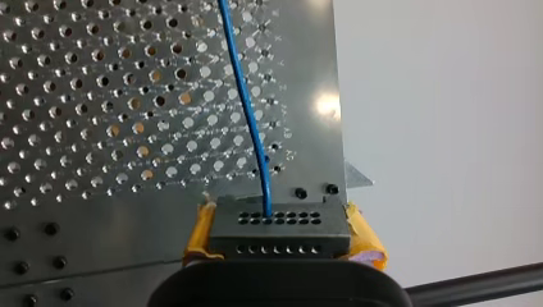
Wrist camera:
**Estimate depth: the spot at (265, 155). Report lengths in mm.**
About 335 mm

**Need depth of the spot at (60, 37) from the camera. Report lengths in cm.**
About 29.6 cm

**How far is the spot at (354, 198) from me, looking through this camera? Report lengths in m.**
About 0.392 m

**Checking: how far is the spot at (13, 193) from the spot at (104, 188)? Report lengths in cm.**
About 7.0 cm

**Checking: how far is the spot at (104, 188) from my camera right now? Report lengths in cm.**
About 32.1 cm

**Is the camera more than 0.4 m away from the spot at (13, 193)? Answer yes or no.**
No

